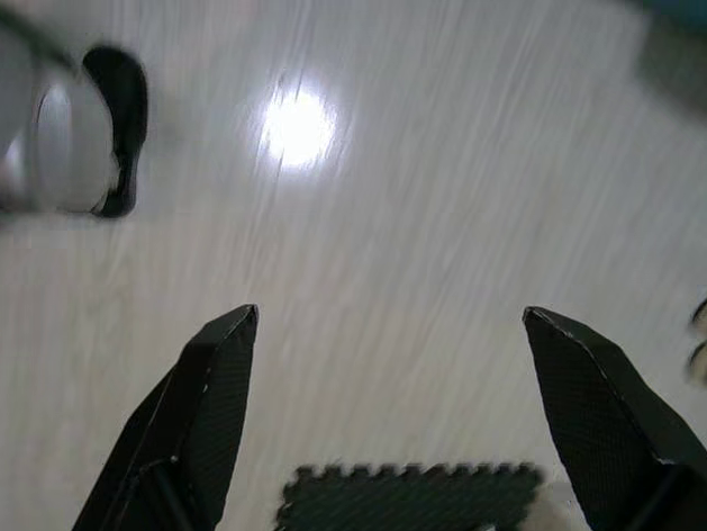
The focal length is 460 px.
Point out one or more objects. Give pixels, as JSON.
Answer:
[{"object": "dark foam mat", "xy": [399, 497]}]

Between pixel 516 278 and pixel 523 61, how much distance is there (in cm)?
30.1

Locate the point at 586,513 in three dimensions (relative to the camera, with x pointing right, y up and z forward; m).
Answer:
(0.042, -0.045, 0.083)

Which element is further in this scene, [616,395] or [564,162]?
[564,162]

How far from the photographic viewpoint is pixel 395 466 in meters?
0.747

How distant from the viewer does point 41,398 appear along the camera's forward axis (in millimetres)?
579

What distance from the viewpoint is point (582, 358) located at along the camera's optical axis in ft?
0.284

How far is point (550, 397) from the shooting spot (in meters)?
0.100

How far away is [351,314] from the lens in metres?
0.640

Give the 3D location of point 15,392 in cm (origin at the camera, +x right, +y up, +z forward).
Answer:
(-41.9, -15.7, 57.0)

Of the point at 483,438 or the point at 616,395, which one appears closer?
the point at 616,395

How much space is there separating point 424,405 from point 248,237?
38.6 centimetres

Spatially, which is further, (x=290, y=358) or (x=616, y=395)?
(x=290, y=358)

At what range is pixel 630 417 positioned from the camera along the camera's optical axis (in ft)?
0.236

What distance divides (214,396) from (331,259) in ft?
1.728

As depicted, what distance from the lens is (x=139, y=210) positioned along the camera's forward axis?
1.763 feet

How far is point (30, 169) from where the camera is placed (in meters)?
0.210

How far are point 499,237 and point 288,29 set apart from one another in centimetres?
39.1
